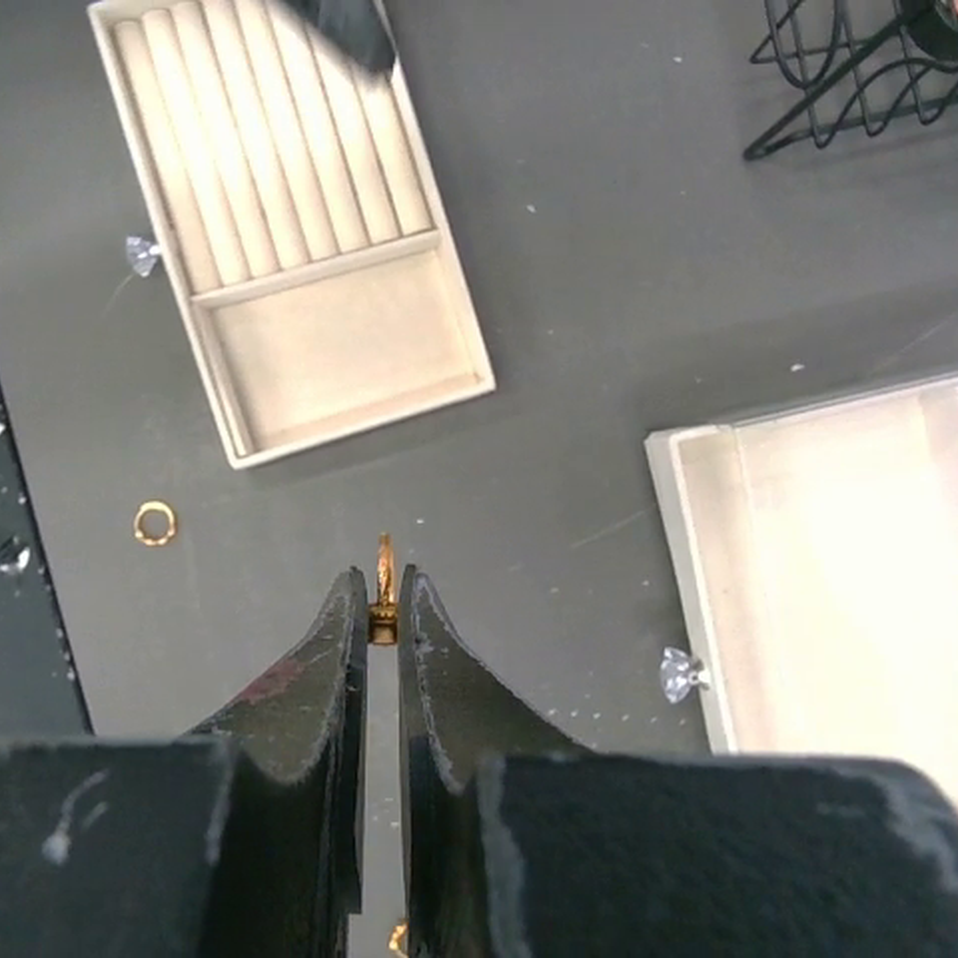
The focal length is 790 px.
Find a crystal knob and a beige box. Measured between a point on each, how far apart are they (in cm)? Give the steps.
Crystal knob: at (681, 669), depth ≈ 35.8 cm
Beige box: at (292, 194), depth ≈ 38.4 cm
Difference across the image ≈ 29.2 cm
Depth difference = 38.4 - 35.8 = 2.6 cm
Distance = √(difference across the image² + depth difference²) = √(29.2² + 2.6²) = 29.3 cm
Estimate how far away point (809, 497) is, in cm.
36.6
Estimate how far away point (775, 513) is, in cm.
36.6
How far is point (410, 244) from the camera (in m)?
0.380
